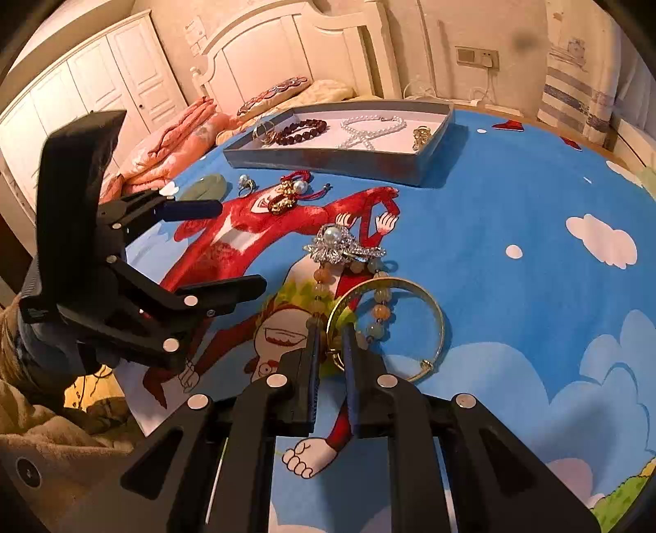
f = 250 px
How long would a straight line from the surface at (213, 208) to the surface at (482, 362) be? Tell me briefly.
Looks like 22.8 centimeters.
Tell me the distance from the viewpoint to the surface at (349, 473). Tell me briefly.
It's roughly 9.0 centimeters from the lens.
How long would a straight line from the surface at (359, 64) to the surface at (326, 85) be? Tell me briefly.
approx 19.0 centimeters
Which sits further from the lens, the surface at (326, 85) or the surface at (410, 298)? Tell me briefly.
The surface at (326, 85) is the more distant one.
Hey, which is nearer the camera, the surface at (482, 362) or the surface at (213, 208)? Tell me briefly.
Closer: the surface at (482, 362)
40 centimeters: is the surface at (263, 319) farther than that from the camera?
No
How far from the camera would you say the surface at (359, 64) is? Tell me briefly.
I'd say 84.3 centimeters.
